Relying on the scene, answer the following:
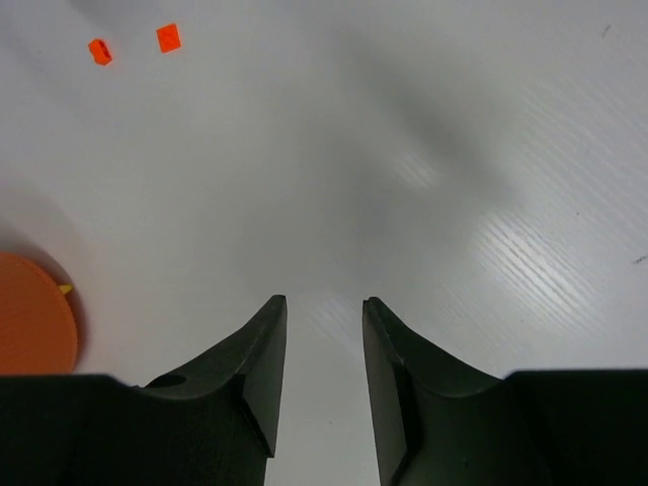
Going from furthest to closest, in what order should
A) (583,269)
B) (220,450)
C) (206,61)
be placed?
(206,61) → (583,269) → (220,450)

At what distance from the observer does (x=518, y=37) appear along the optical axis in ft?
0.76

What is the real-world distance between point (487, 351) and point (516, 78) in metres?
0.18

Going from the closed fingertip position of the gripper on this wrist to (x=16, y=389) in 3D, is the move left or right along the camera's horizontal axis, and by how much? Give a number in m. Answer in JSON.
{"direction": "left", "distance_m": 0.024}

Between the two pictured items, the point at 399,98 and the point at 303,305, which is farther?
the point at 303,305

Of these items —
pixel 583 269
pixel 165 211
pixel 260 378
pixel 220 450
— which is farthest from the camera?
pixel 165 211

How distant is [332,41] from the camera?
26.1 centimetres

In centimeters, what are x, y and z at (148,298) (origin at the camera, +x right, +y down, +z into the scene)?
(-16.0, 4.4, 34.6)

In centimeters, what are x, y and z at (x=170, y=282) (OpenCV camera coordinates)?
(-13.6, 3.0, 33.6)

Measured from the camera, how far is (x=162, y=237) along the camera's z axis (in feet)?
1.08

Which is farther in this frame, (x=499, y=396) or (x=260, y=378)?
(x=260, y=378)

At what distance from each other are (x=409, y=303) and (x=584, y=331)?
0.370ft

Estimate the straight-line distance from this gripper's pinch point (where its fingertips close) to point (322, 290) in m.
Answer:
0.15

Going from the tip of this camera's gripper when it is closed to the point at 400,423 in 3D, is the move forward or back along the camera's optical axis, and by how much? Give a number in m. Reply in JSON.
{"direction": "back", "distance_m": 0.070}

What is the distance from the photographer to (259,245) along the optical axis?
0.31m

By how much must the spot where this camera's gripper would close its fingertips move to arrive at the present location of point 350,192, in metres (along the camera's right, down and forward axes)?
(0.016, -0.060, 0.130)

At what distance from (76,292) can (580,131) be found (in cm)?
42.2

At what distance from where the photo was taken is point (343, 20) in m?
0.26

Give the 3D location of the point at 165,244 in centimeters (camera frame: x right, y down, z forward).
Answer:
(-13.8, -0.3, 33.0)

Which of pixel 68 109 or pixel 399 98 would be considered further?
pixel 68 109

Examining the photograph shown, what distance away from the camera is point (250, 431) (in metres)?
0.08

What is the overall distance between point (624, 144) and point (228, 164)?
0.26 m

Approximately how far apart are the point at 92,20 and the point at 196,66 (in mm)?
98

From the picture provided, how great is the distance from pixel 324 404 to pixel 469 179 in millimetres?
204

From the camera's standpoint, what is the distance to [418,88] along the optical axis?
25.3 centimetres

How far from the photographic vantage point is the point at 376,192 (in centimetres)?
27.4

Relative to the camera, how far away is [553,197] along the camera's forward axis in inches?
9.63
